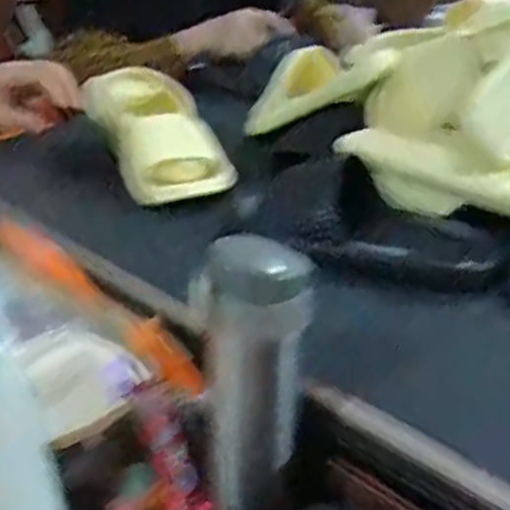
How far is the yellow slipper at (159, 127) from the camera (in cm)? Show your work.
Edges: (121, 68), (191, 199)
Physical span across the view ~ 17.5 cm
Span in the image = sqrt((191 - 121)**2 + (199 - 68)**2) = 149 px
Focal length ~ 710 px
Distance from the camera = focal length * physical span / span in the image = 710 * 17.5 / 149 = 83.4 cm
